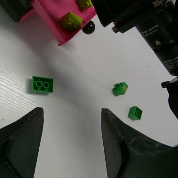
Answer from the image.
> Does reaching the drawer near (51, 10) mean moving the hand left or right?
Pretty sure it's left.
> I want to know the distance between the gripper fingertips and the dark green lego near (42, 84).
Roughly 25.8 centimeters.
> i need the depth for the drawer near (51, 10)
Estimated at 36.8 centimeters.
